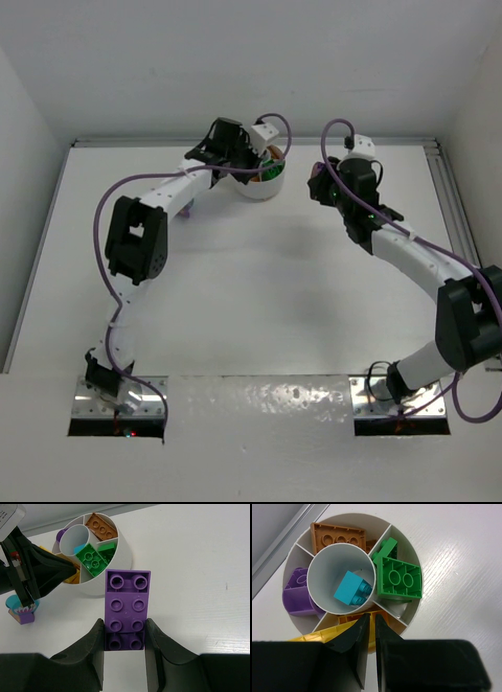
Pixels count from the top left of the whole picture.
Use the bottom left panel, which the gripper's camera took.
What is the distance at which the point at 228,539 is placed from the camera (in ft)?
1.075

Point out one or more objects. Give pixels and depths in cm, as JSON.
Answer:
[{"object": "long purple brick", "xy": [127, 601], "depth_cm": 13.2}, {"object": "round white dish", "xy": [125, 553], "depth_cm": 32.7}]

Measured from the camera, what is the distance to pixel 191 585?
329 millimetres

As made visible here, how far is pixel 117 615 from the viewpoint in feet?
0.439

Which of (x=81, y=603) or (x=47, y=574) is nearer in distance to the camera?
(x=47, y=574)

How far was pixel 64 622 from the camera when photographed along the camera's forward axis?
16.19 inches

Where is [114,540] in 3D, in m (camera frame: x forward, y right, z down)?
(0.306, -0.019, -0.100)

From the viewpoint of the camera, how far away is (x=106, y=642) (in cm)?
13.9

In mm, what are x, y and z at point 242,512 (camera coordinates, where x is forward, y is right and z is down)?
(332, 226, -164)

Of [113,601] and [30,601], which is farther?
[30,601]

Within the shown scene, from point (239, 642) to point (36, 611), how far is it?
444 mm

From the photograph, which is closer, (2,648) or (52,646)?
(52,646)

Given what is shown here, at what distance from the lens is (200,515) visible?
1.187 ft

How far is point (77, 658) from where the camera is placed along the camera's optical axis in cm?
7.2

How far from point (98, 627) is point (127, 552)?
0.248 m

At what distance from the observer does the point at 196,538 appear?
1.154ft

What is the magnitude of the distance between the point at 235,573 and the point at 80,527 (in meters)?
0.287

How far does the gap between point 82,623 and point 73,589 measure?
0.089 metres
